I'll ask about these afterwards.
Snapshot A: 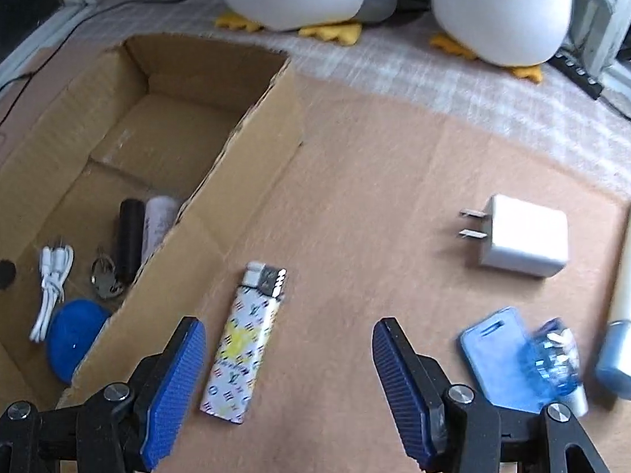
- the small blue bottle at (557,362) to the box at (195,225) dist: 18 cm
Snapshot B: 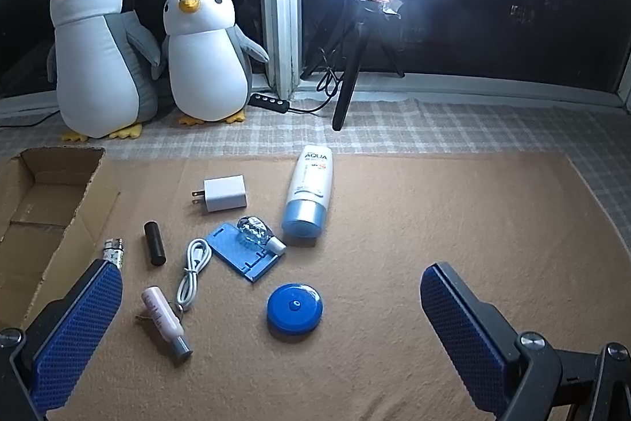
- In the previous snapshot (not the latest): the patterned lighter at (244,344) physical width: 2 cm
